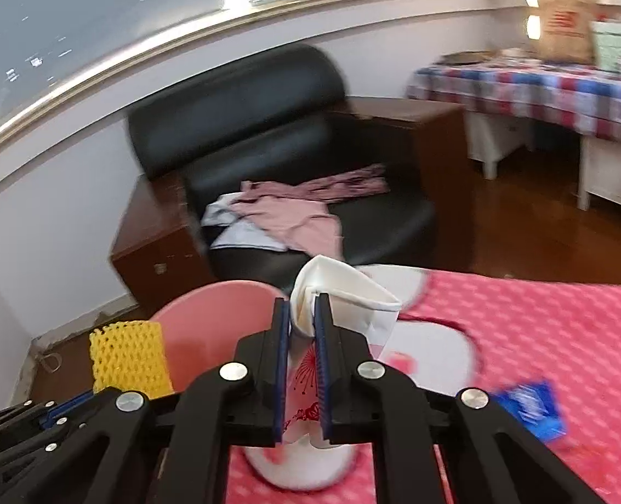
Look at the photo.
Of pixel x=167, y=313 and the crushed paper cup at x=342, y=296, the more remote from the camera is pixel x=167, y=313.
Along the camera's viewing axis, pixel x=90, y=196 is 44.9 in out.
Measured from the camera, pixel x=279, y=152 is 42.4 in away.
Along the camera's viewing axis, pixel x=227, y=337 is 18.5 in out.
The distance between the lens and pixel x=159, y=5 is 36.0 in.
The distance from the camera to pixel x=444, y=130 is 29.0 in.
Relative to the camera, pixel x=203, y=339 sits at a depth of 18.1 in.
